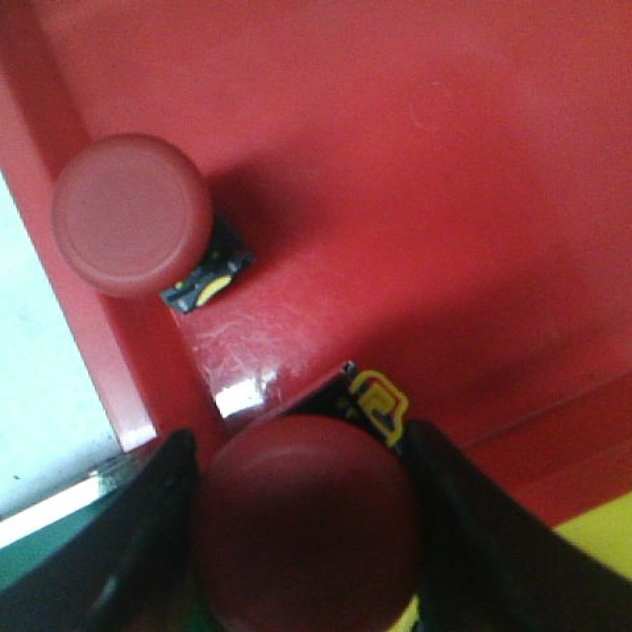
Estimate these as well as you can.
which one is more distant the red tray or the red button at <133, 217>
red tray
